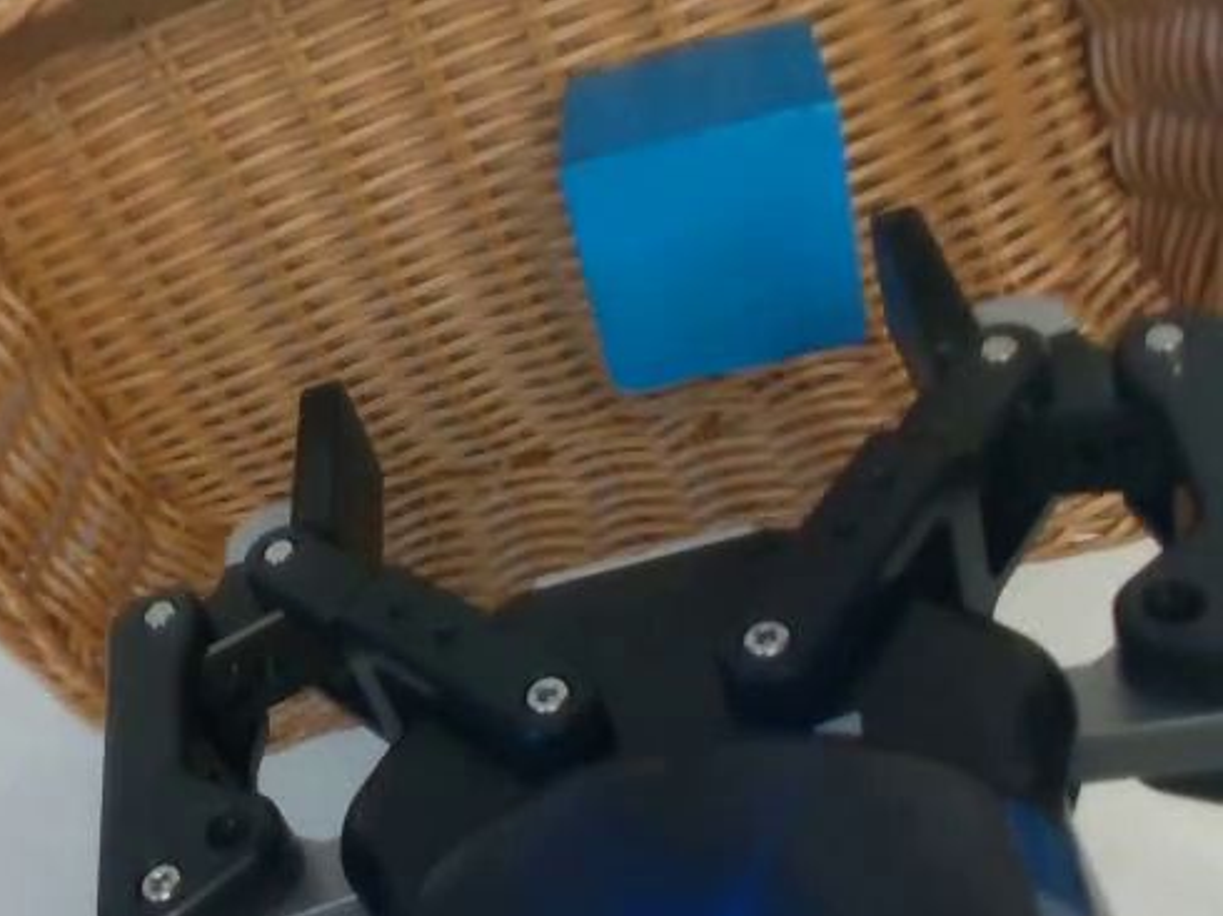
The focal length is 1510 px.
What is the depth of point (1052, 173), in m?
0.33
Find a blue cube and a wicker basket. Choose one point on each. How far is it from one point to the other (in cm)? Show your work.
Blue cube: pixel (705, 148), depth: about 27.5 cm
Wicker basket: pixel (121, 180), depth: about 34.3 cm
Gap in the image plane: about 12.0 cm
Depth gap = 34.3 - 27.5 = 6.8 cm
Straight-line distance = sqrt(gap in the image plane^2 + depth gap^2) = sqrt(12.0^2 + 6.8^2) = 13.8 cm
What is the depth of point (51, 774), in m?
0.48
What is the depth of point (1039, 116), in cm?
31.8
